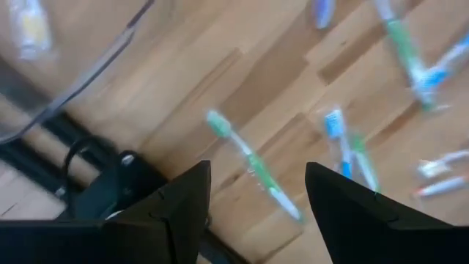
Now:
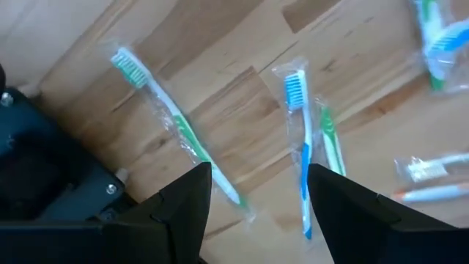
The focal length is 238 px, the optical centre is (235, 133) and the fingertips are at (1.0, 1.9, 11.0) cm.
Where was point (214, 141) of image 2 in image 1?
[277, 169]
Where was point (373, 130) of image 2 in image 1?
[390, 144]
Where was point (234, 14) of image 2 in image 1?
[286, 79]
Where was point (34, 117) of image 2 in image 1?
[143, 171]
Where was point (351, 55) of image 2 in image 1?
[366, 95]
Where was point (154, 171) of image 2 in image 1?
[228, 203]
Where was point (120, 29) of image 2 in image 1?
[209, 97]
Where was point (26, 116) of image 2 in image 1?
[138, 170]
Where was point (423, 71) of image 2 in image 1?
[415, 100]
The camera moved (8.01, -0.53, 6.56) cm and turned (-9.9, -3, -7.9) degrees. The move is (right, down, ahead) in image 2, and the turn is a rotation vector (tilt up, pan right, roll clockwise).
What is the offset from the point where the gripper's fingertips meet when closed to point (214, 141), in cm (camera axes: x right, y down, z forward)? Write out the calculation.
In image 1: (277, 169)
Lens distortion: small
Corrected for the turn = (277, 169) rotated by (9.9, 3, 7.9) degrees = (287, 134)
Shift in x = 287 - 214 = 73 px
Pixels from centre = 287 - 235 = 52 px
Depth = (focal length · move right - pixels from centre · move ahead) / shift = (238 · 8.01 - 52 · 6.56) / 73 = (1906.38 - 341.12) / 73 = 1565.26 / 73 = 21.4 cm
Right of the camera = (x - centre x) · depth / focal length = (214 - 235) · 21.4 / 238 = -1.9 cm
Down from the camera = (y - centre y) · depth / focal length = (141 - 133) · 21.4 / 238 = 0.7 cm
Offset = (right, down, depth) - fingertips = (-1.9, 0.7, 21.4) - (1.0, 1.9, 11.0) = (-2.9, -1.2, 10.4) cm
Would closing now pinch that exact spot? no
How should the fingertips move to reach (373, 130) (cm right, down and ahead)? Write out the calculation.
In image 1: (390, 144)
Lens distortion: small
Corrected for the turn = (390, 144) rotated by (9.9, 3, 7.9) degrees = (408, 125)
Shift in x = 408 - 373 = 35 px
Pixels from centre = 408 - 235 = 173 px
Depth = (focal length · move right - pixels from centre · move ahead) / shift = (238 · 8.01 - 173 · 6.56) / 35 = (1906.38 - 1134.88) / 35 = 771.5 / 35 = 22.0 cm
Right of the camera = (x - centre x) · depth / focal length = (373 - 235) · 22.0 / 238 = 12.8 cm
Down from the camera = (y - centre y) · depth / focal length = (130 - 133) · 22.0 / 238 = -0.3 cm
Offset = (right, down, depth) - fingertips = (12.8, -0.3, 22.0) - (1.0, 1.9, 11.0) = (11.8, -2.2, 11.0) cm
Would closing now pinch that exact spot? no
